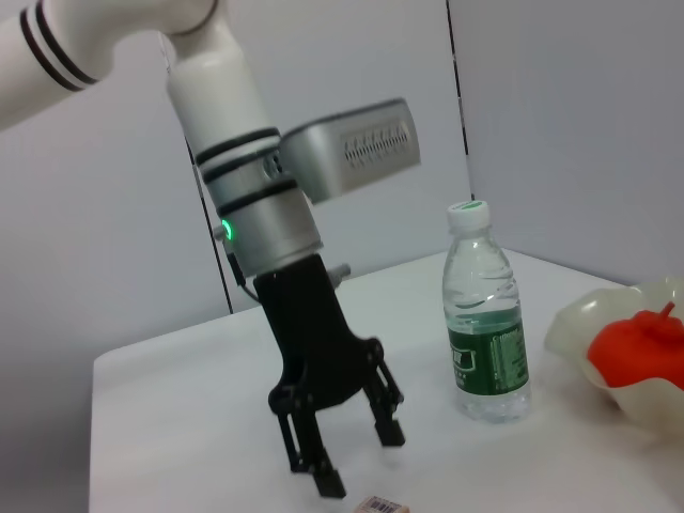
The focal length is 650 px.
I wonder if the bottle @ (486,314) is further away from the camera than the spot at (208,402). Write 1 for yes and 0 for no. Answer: 0
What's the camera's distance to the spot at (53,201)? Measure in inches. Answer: 32.1 inches
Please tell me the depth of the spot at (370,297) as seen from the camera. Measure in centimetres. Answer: 88.5 centimetres
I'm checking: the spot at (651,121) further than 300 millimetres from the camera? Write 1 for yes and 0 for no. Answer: 1
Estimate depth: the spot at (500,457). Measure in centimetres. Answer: 48.5 centimetres
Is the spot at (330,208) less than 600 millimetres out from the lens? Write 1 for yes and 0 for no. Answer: 0
